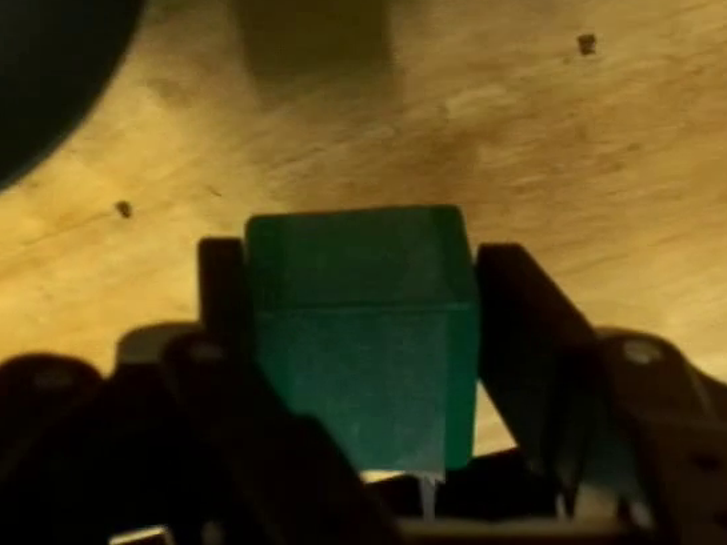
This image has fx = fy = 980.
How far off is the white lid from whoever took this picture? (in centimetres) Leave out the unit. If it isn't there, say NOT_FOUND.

NOT_FOUND

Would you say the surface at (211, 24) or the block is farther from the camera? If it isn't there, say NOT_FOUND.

surface at (211, 24)

